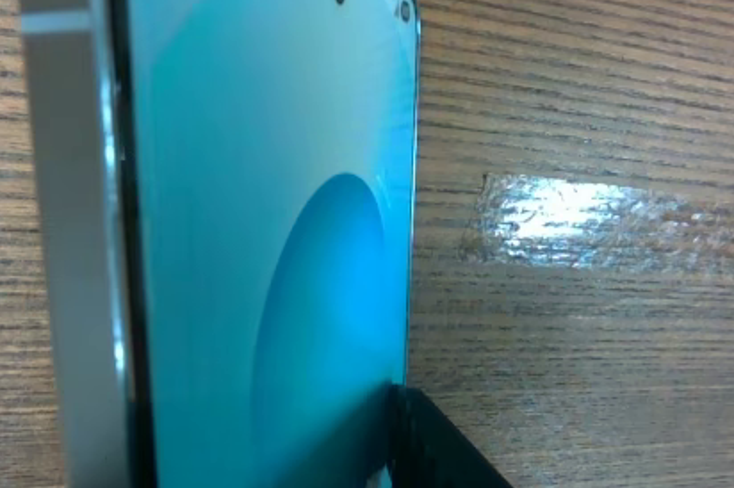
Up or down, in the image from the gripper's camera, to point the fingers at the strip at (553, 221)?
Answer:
up
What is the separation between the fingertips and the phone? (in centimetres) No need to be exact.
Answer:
6
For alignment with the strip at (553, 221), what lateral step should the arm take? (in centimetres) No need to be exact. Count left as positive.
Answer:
-5
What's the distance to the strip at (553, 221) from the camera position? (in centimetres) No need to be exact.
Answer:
11
